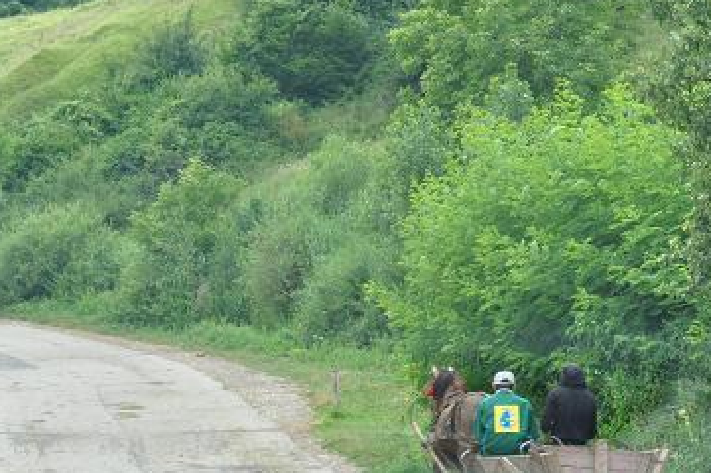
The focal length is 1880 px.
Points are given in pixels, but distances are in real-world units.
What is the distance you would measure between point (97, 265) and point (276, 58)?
707 inches

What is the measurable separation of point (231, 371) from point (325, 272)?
402cm

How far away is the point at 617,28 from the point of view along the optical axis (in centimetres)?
5630

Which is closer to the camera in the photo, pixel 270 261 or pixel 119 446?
pixel 119 446

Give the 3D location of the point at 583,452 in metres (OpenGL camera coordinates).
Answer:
(2.09, -1.98, -17.22)

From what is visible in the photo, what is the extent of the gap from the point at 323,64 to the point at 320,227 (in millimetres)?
24049

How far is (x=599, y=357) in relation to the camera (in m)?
24.2

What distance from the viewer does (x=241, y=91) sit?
7414cm

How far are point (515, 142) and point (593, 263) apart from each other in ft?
11.5

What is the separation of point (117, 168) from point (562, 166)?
5103cm

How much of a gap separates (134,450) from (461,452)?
43.4ft

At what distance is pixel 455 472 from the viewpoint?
2077 cm

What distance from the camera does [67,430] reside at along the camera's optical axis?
115ft

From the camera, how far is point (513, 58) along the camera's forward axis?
52.8m

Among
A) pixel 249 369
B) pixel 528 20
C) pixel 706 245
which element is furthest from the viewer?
pixel 528 20

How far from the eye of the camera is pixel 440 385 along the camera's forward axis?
21.7 meters

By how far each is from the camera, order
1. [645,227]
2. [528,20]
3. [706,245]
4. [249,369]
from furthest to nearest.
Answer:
[528,20] → [249,369] → [645,227] → [706,245]

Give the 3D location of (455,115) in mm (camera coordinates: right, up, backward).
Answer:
(2656, 3203, -49560)

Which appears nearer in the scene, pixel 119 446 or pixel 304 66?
pixel 119 446

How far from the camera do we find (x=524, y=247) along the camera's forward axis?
24.6m

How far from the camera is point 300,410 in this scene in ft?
123

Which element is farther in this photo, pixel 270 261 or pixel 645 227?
pixel 270 261

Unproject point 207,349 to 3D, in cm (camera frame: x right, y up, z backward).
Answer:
(-392, -300, -5008)
